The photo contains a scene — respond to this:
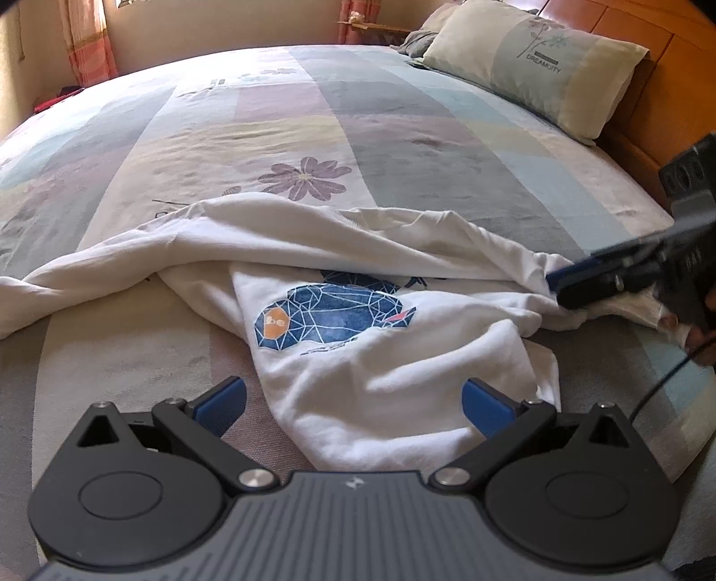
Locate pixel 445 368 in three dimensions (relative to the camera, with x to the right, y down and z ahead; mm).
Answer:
(44, 31, 153)

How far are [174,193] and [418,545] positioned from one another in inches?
16.07

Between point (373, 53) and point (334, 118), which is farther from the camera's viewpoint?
point (373, 53)

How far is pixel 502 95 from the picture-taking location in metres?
0.736

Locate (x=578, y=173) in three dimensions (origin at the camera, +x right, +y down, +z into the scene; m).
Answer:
(0.423, -0.242, 0.491)

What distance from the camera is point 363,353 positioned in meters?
0.161

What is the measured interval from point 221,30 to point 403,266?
7.738 ft

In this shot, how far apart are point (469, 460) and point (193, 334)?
0.223 m

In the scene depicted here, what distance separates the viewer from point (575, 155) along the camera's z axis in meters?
0.551

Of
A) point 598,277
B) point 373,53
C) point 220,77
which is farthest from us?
point 373,53

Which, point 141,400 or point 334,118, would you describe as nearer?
point 141,400

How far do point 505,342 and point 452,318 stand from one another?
0.033 metres

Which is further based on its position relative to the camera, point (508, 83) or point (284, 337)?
point (508, 83)

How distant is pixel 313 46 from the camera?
3.688 feet

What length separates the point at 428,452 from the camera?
5.11 inches

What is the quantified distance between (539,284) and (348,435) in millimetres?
210

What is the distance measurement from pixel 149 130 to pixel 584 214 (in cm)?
73.2

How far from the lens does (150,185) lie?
1.149 ft

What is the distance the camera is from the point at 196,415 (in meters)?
0.096

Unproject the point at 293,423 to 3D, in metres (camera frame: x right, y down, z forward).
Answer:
(-0.029, 0.059, 0.154)

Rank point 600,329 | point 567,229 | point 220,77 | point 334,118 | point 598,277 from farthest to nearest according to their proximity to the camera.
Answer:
point 220,77 > point 334,118 > point 567,229 > point 600,329 > point 598,277

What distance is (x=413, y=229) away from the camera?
270mm

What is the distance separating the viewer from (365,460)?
0.136m
